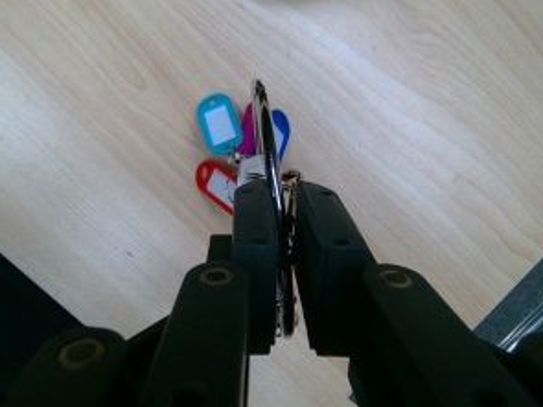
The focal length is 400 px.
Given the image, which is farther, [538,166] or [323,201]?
[538,166]

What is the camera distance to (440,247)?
28.5cm

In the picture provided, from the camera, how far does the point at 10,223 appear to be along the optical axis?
0.778 feet

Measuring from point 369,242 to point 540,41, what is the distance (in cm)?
18.0

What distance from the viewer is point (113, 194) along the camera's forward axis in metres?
0.245

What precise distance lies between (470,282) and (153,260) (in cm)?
22.1

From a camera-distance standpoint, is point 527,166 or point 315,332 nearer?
point 315,332

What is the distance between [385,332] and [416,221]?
232 millimetres

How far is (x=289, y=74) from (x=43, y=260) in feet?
0.639

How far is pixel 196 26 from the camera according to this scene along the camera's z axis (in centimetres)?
24.3

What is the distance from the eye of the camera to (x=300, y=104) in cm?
25.8

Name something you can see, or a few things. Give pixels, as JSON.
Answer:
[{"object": "metal key ring", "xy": [265, 137]}]

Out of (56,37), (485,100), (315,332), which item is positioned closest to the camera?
(315,332)

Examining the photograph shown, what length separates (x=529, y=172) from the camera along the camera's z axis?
28.9cm

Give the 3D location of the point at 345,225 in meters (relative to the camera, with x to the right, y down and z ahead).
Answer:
(0.016, 0.005, 0.086)

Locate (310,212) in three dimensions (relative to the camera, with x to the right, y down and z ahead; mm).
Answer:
(9, 2, 92)

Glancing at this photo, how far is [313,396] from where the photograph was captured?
0.282m

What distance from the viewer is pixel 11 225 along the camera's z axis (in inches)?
9.35
